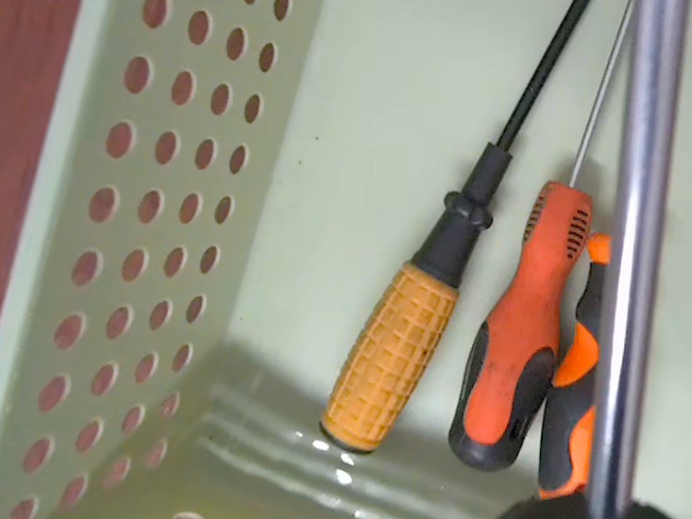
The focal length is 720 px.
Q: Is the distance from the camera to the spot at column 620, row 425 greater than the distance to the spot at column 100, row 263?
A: Nope.
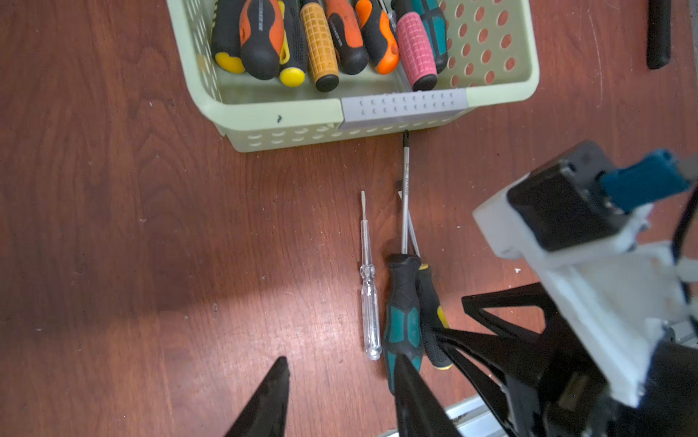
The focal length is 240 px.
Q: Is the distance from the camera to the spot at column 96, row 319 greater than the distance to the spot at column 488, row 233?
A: Yep.
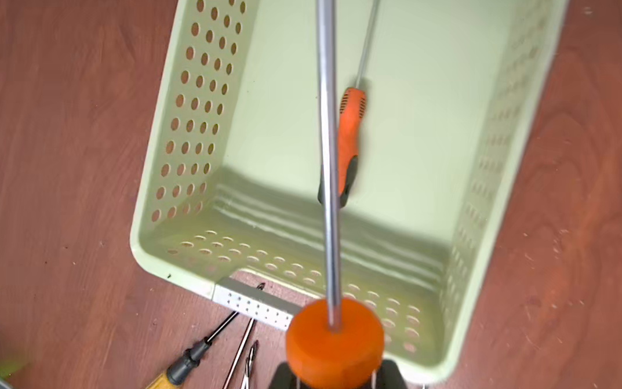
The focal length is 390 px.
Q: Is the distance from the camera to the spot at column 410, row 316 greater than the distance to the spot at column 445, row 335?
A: Yep.
